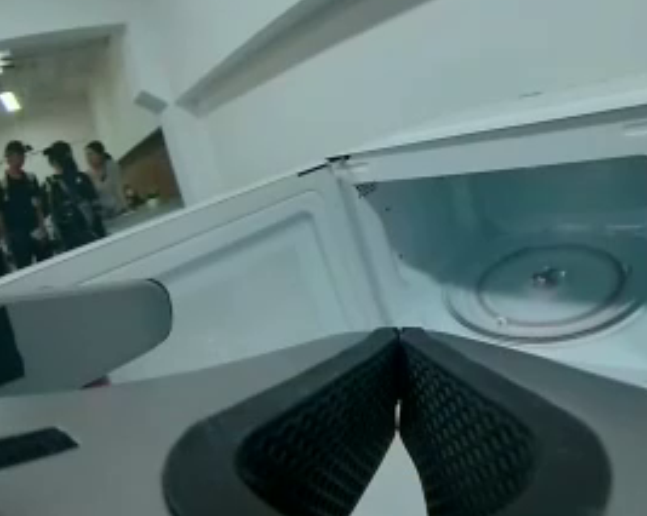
<question>If I'm looking through this camera, how far away is the surface at (195, 357)?</question>
<answer>34.2 cm.</answer>
<question>Q: distance between the surface at (527, 158) and the surface at (388, 83)?</question>
<answer>~103.6 cm</answer>
<question>What's the camera's distance to the surface at (124, 190)?</question>
<answer>I'd say 342.1 cm.</answer>
<question>What distance is the surface at (388, 83) from the camera at?</question>
<answer>About 112.3 cm from the camera.</answer>
<question>I need to know which of the surface at (238, 255) and the surface at (527, 158) is farther from the camera.</question>
<answer>It's the surface at (238, 255).</answer>
<question>Which is at less depth: the surface at (238, 340) or the surface at (132, 141)?</question>
<answer>The surface at (238, 340) sits closer.</answer>
<question>Calculate the distance from the surface at (238, 340) to the surface at (132, 141).</question>
<answer>Roughly 353.8 cm in a straight line.</answer>
